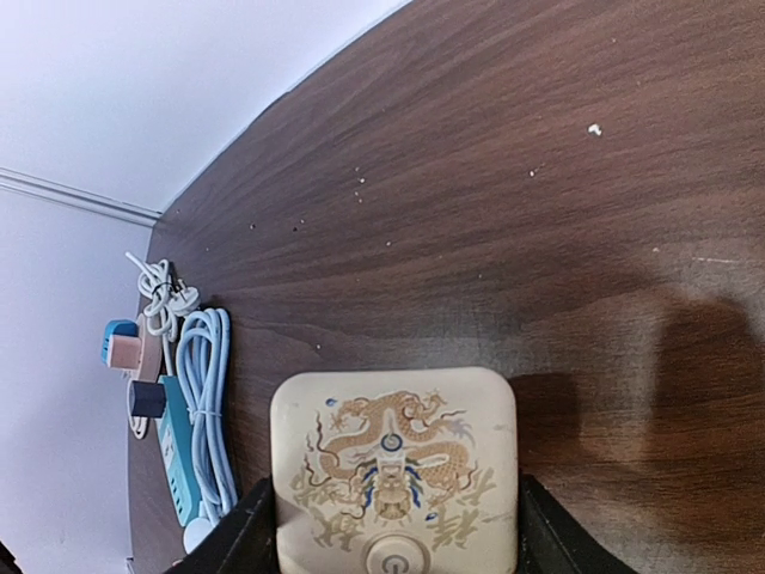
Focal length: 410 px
TCP correction for the beige cube adapter: 0.0 inches right / 0.8 inches up
fingertips → the pale blue power strip at (173, 427): 12.2 inches
the beige cube adapter depth (from camera): 3.2 inches
